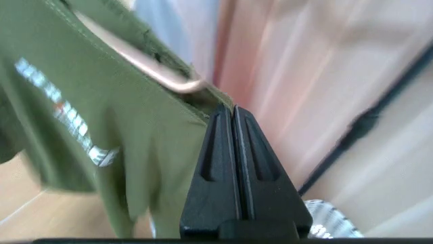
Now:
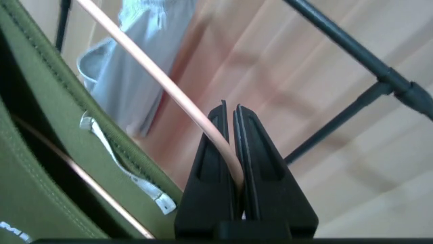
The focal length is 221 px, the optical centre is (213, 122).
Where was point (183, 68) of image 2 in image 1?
[226, 39]
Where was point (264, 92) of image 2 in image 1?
[327, 34]
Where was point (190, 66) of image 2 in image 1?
[233, 34]
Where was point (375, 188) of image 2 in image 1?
out of view
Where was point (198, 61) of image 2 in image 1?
[240, 25]
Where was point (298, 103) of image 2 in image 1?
[380, 32]
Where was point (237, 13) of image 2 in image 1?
out of view
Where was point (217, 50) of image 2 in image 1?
[258, 3]
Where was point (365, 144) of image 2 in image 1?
out of view
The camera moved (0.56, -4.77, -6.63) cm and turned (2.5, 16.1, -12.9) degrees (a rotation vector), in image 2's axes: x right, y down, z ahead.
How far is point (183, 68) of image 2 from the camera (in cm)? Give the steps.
Same point in image 1: (226, 39)
Lens distortion: small
Without the rotation = (226, 39) rotated by (-2.5, -16.1, 12.9) degrees = (181, 47)
Disparity in y = 47 - 68 = -21 px
Pixels from centre = 47 - 122 = -75 px
Depth = (focal length * move down - pixels from centre * move ahead) / disparity = (221 * (-4.77) - (-75) * (-6.63)) / (-21) = (-1054.17 - 497.25) / (-21) = -1551.42 / (-21) = 73.9 cm
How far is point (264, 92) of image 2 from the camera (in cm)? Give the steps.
Same point in image 1: (327, 34)
Lens distortion: small
Without the rotation = (327, 34) rotated by (-2.5, -16.1, 12.9) degrees = (269, 71)
Disparity in y = 71 - 92 = -21 px
Pixels from centre = 71 - 122 = -51 px
Depth = (focal length * move down - pixels from centre * move ahead) / disparity = (221 * (-4.77) - (-51) * (-6.63)) / (-21) = (-1054.17 - 338.13) / (-21) = -1392.3 / (-21) = 66.3 cm
